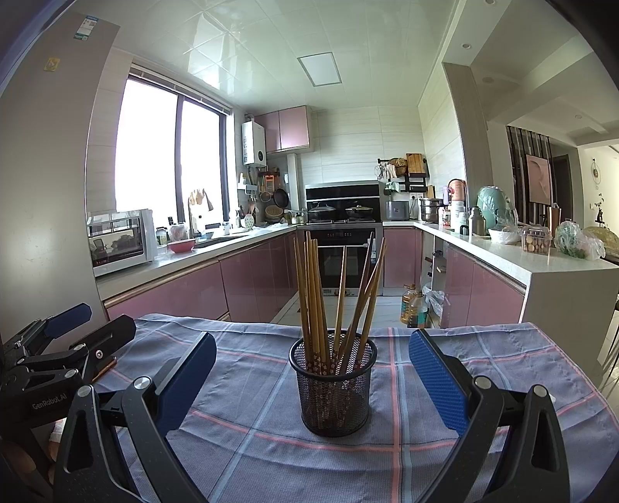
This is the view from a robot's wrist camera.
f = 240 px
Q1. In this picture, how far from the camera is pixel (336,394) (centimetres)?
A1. Roughly 19.6 centimetres from the viewpoint.

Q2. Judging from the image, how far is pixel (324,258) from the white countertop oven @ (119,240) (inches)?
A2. They're about 78.2 inches apart.

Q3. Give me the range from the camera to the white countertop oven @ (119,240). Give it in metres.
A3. Somewhere near 0.746 metres.

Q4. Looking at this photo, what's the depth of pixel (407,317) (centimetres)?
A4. 177.4 centimetres, roughly.

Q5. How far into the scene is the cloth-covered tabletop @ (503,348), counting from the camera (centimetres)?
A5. About 29.0 centimetres.

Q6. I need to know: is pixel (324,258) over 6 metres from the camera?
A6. No

